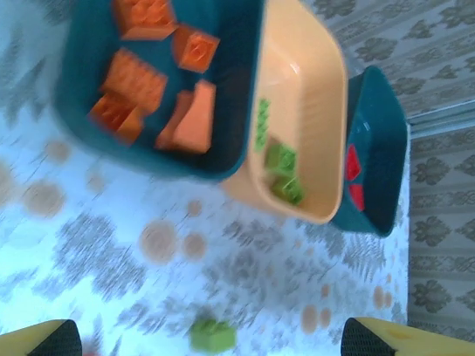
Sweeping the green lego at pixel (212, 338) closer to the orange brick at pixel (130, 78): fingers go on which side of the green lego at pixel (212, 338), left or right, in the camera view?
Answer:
right
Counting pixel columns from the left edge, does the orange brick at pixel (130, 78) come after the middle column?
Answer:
no
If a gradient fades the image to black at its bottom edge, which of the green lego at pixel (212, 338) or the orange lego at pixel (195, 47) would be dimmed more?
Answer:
the green lego
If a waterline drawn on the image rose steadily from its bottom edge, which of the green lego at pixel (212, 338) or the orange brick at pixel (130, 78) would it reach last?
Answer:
the orange brick
